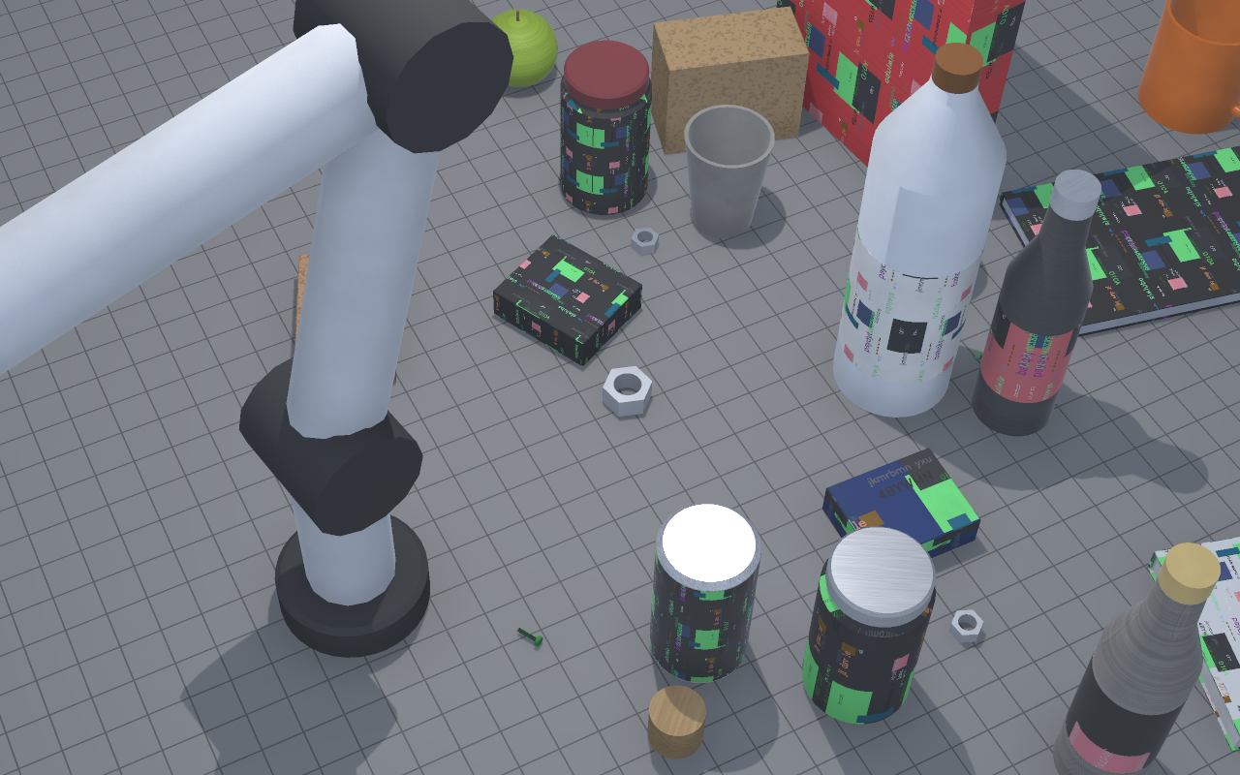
Question: Which one is closer to the lens, the nut at (644, 235) or the bottle at (1038, 314), in this image?
Answer: the bottle

Question: Nearer to camera: the spot at (608, 695), or the spot at (300, 266)?
Answer: the spot at (608, 695)

Question: What is the depth value of the spot at (355, 445), in m?
Answer: roughly 1.09 metres

Question: Which is closer: the spot at (359, 260), the box at (906, 503)?
Answer: the spot at (359, 260)

Question: The spot at (1192, 69) or the spot at (1157, 720): which one is farther away from the camera?
Answer: the spot at (1192, 69)

Question: Please compute the straight-line distance between the box at (906, 503) and the cup at (727, 186). [m]
Answer: roughly 0.29 metres

